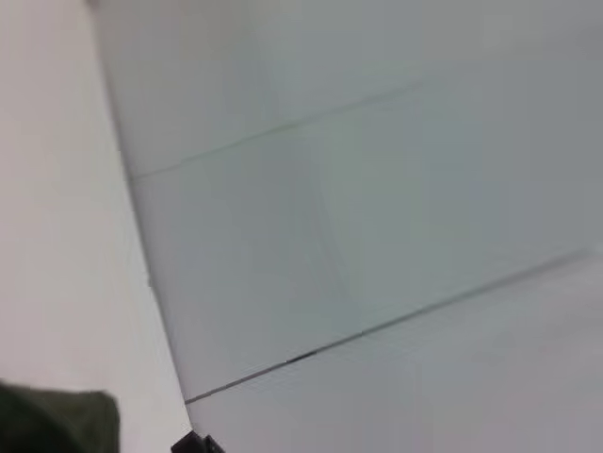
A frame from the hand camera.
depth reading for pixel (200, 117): 93.4 cm.
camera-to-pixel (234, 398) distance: 79.5 cm.
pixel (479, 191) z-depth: 85.3 cm.
